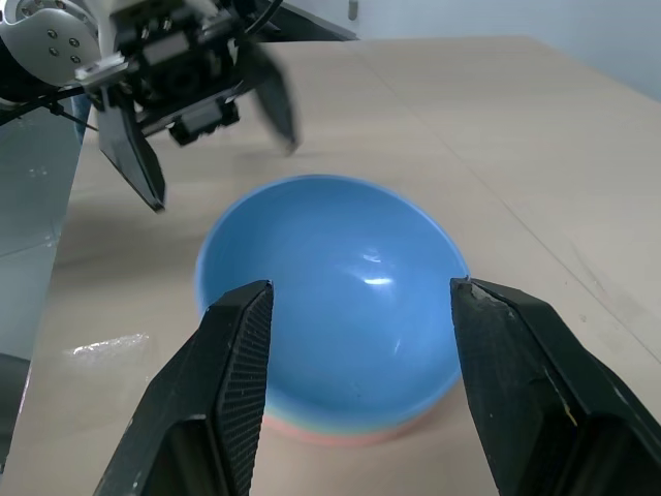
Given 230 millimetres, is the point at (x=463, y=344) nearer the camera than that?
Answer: yes
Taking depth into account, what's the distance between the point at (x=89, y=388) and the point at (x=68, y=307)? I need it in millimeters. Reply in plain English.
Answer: Roughly 68 millimetres.
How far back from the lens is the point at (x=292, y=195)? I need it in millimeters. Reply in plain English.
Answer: That's 252 millimetres.
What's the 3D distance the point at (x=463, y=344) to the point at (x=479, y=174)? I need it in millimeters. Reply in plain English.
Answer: It comes to 377 millimetres.
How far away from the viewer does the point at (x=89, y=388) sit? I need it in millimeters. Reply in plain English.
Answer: Maybe 242 millimetres.
